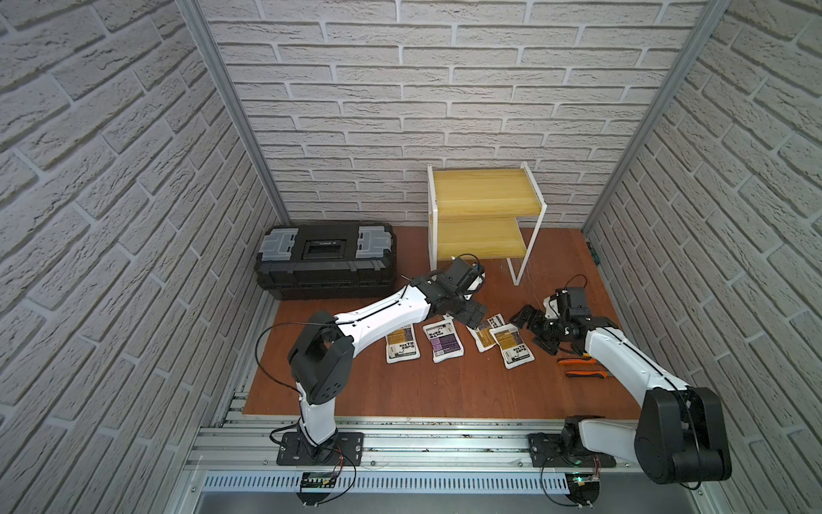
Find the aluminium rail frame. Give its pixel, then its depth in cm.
(477, 452), 76.5 cm
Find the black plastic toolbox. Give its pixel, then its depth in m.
(294, 261), 0.904 m
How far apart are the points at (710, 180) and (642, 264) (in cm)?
30.0
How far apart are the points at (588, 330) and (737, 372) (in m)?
0.364
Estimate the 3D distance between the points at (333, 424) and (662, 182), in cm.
105.1
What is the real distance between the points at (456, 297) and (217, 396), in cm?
71.8
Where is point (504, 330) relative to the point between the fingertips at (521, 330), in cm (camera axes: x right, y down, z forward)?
-3.8, 1.1, 4.8
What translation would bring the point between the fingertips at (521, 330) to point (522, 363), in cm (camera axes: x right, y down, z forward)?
0.5, 9.4, 0.5
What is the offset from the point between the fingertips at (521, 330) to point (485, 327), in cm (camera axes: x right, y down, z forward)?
-9.0, 0.3, 6.6
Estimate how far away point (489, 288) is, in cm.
106.9
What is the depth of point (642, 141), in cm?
94.1
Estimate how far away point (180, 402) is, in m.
0.715
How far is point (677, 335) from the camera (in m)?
0.817
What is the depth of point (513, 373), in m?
0.877
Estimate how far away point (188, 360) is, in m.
0.734
